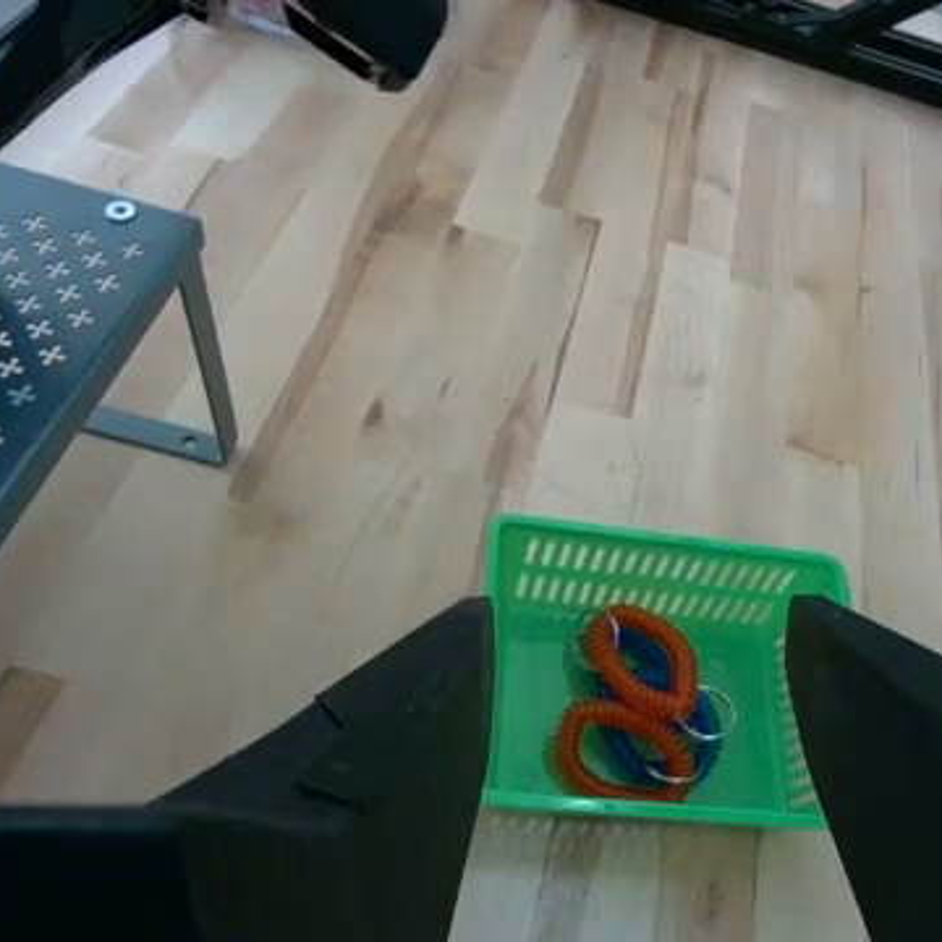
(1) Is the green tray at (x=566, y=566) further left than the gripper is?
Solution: Yes
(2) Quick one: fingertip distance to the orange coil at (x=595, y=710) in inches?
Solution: 9.5 in in a straight line.
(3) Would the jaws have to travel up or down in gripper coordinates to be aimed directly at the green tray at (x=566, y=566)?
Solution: It's down.
